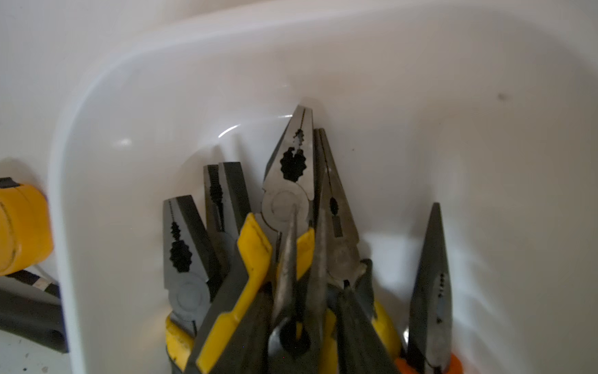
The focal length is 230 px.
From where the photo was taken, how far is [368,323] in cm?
7.5

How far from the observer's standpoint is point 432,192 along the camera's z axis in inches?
4.57

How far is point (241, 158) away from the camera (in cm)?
12.8

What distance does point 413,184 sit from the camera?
117 millimetres

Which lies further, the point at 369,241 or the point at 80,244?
the point at 369,241

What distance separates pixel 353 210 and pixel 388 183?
0.074ft

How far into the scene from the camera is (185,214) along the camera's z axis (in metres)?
0.107

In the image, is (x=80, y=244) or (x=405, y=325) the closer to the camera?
(x=80, y=244)

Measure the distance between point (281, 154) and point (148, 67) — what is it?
5.4 centimetres

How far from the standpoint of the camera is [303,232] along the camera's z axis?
0.308 feet

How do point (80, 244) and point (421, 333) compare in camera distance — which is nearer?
point (80, 244)

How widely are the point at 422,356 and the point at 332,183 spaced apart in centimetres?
8.3

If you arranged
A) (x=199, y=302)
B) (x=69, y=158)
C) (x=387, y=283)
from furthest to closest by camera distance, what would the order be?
(x=387, y=283), (x=199, y=302), (x=69, y=158)

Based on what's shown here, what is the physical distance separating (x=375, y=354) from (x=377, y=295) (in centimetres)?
7.0

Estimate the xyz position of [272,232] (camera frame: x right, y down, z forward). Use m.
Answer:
(-0.011, 0.017, 0.093)

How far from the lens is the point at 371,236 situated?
0.125 metres

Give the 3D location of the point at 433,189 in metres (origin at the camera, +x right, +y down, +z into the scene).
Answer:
(0.068, 0.001, 0.116)

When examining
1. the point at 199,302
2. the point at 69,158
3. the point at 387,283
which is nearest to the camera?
the point at 69,158

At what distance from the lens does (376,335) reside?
0.070m

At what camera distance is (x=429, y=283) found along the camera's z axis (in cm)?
10.7

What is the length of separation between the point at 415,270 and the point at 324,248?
6.4 centimetres

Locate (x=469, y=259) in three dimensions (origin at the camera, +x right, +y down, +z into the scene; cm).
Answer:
(8.7, 3.4, 11.8)
